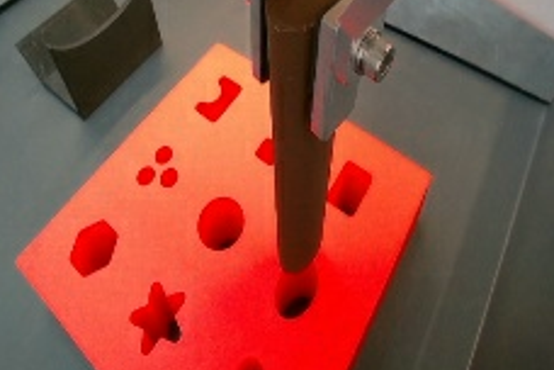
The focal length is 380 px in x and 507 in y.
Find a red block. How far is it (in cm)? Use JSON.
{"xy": [222, 359], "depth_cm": 23.8}
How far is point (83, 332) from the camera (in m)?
0.250
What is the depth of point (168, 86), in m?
0.433
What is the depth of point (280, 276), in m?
0.264
